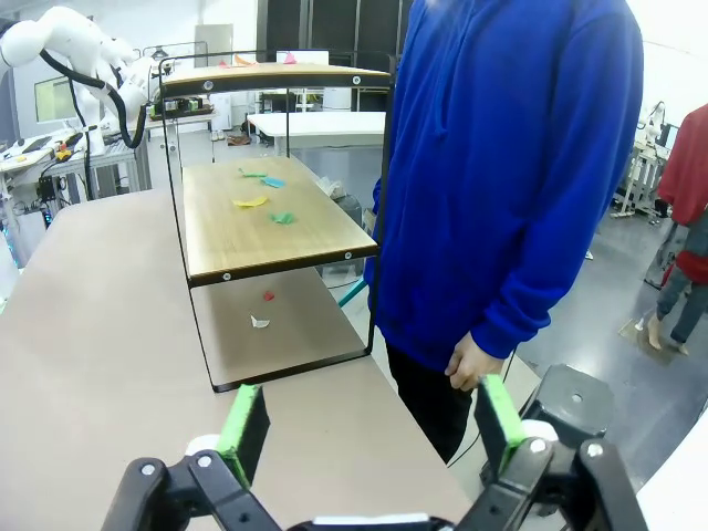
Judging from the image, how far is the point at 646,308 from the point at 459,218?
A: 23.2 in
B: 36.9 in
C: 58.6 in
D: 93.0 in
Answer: D
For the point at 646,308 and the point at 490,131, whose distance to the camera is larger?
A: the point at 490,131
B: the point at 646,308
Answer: B
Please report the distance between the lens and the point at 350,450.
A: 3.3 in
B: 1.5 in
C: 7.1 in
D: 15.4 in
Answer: D
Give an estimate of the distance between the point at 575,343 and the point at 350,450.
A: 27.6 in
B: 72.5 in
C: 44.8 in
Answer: B
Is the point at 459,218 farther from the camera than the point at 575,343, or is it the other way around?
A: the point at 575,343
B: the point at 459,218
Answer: A
